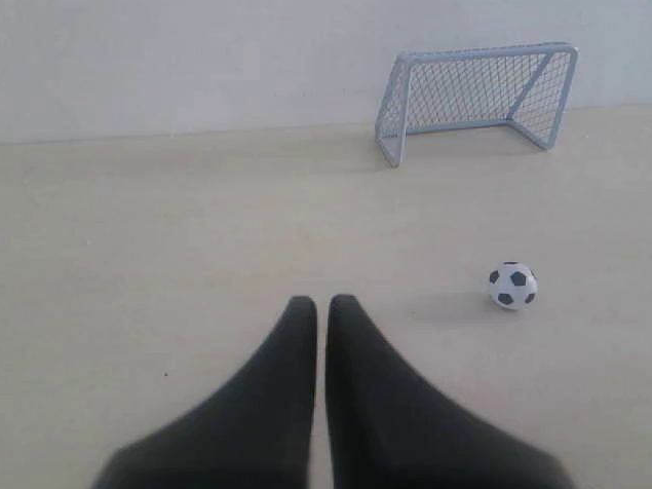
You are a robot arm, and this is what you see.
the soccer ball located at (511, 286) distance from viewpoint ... 14.7 in.
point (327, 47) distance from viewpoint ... 24.2 in.
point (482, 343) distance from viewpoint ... 14.2 in.
